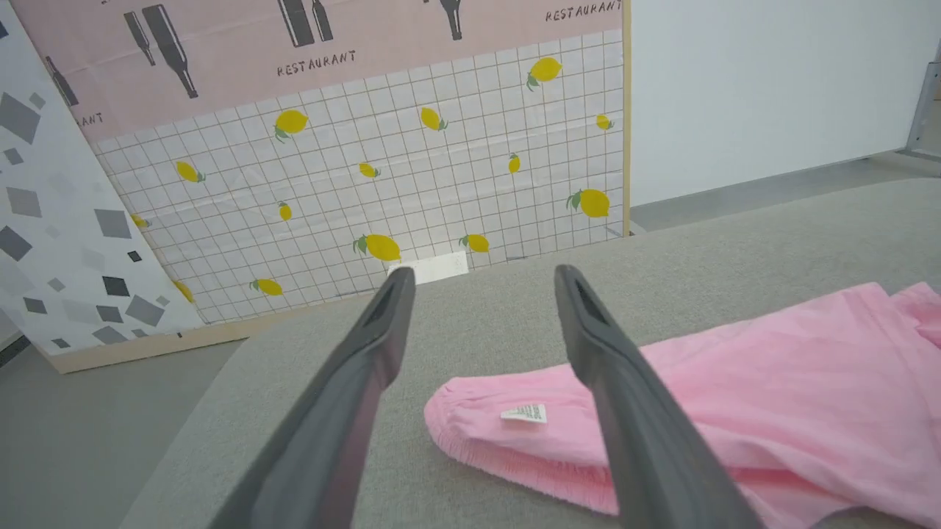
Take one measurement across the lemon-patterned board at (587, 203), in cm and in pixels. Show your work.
Physical size ≈ 12.1 cm
Endpoints: (566, 203), (609, 203)
Apparent size = 609 − 566 = 43 px
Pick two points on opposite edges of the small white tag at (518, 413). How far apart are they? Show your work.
Physical size ≈ 2.7 cm
Endpoints: (501, 413), (545, 413)
Apparent size = 545 − 501 = 44 px
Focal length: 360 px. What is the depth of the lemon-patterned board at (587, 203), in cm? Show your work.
Depth = focal length × physical size / apparent size = 360 × 12.1 / 43 = 101.3 cm
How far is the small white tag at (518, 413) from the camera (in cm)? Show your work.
Depth = focal length × physical size / apparent size = 360 × 2.7 / 44 = 22.1 cm
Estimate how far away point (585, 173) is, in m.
0.95
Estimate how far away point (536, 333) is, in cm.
34.4
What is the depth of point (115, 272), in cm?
93.9
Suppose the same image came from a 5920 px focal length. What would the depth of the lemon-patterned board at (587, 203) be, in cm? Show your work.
Depth = focal length × physical size / apparent size = 5920 × 12.1 / 43 = 1665.9 cm
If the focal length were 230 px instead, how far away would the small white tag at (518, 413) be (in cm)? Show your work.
Depth = focal length × physical size / apparent size = 230 × 2.7 / 44 = 14.1 cm
